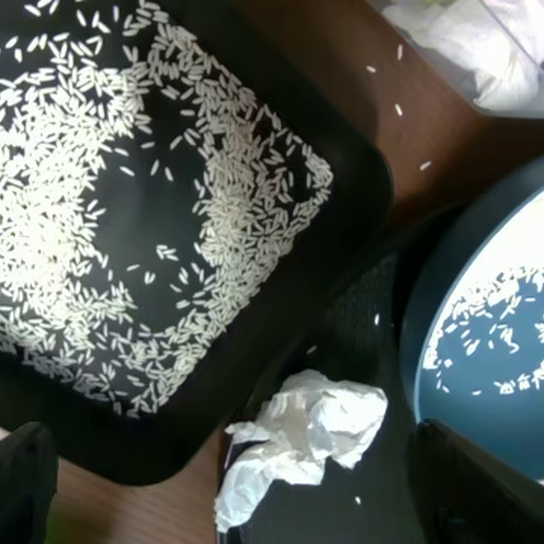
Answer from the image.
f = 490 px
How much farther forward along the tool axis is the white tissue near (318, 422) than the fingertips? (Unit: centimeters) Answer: The along-axis distance from the fingertips to the white tissue near (318, 422) works out to 11.9 centimeters.
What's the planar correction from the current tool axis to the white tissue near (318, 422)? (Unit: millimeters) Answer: To center the white tissue near (318, 422) on the tool axis, the gripper moves 44 millimeters to the right and 104 millimeters down.
